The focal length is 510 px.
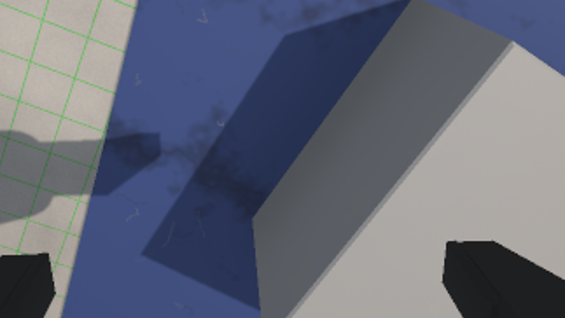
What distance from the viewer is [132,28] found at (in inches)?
6.68

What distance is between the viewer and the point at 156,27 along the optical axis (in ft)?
0.56

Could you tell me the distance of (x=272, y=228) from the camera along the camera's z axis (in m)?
0.19

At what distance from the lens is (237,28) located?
0.570 ft

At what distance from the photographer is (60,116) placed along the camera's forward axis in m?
0.18

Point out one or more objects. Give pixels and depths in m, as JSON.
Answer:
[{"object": "box", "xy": [441, 175], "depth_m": 0.131}]
